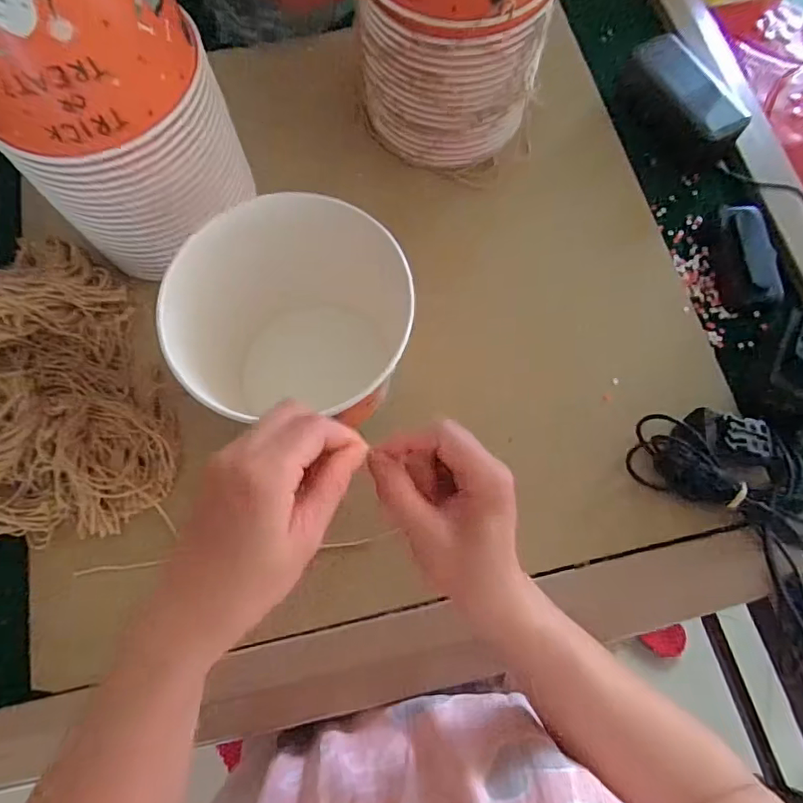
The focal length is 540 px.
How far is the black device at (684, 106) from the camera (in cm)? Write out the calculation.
Endpoints: (631, 51), (728, 150)
True size ≈ 13.8 cm
Size in pixels = √((728 − 631)² + (150 − 51)²) = 139 px
Distance = focal length × true size ÷ size in pixels = 540 × 13.8 ÷ 139 = 53.6 cm
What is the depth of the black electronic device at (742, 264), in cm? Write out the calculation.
Endpoints: (733, 205), (754, 310)
True size ≈ 9.8 cm
Size in pixels = √((754 − 733)² + (310 − 205)²) = 107 px
Distance = focal length × true size ÷ size in pixels = 540 × 9.8 ÷ 107 = 49.5 cm
